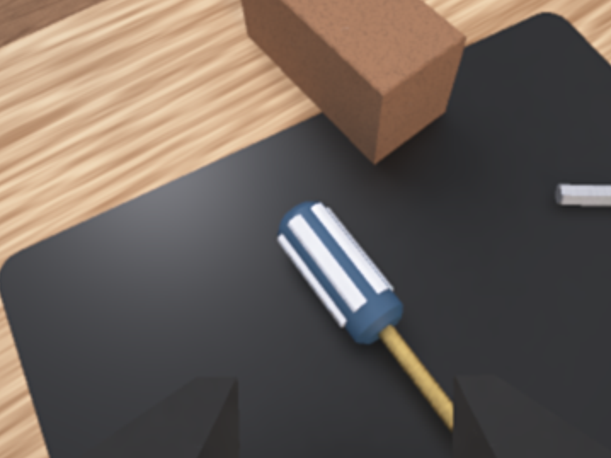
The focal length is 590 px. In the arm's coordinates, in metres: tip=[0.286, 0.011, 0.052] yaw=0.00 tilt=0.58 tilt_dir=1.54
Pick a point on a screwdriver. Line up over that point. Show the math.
Screwdriver: at (353, 290)
Spot straight below the gripper: (339, 450)
Gap right in the image: about 0.005 m
Gap up in the image: about 0.050 m
Image right, in the arm's axes = (cos(yaw), sin(yaw)) = (cos(0.00), sin(0.00)) = (1.000, 0.000)
Image up, in the arm's axes = (-sin(yaw), cos(yaw)) = (0.000, 1.000)
Move = gap right * image right + gap up * image up = 0.005 * (1.000, 0.000) + 0.050 * (0.000, 1.000) = (0.005, 0.050) m
Goal = tip + move = (0.286, 0.011) + (0.005, 0.050) = (0.291, 0.061) m
Distance to move = sqrt(0.005^2 + 0.050^2) = 0.050 m
Lined up already (within 0.02 m)? 0.050 >= 0.02, so no
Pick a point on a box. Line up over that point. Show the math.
Box: at (348, 33)
Spot straight below the gripper: (339, 450)
Gap right in the image: about 0.004 m
Gap up in the image: about 0.141 m
Image right, in the arm's axes = (cos(yaw), sin(yaw)) = (cos(0.00), sin(0.00)) = (1.000, 0.000)
Image up, in the arm's axes = (-sin(yaw), cos(yaw)) = (0.000, 1.000)
Move = gap right * image right + gap up * image up = 0.004 * (1.000, 0.000) + 0.141 * (0.000, 1.000) = (0.004, 0.141) m
Goal = tip + move = (0.286, 0.011) + (0.004, 0.141) = (0.290, 0.152) m
Distance to move = sqrt(0.004^2 + 0.141^2) = 0.141 m
Lined up already (within 0.02 m)? 0.141 >= 0.02, so no
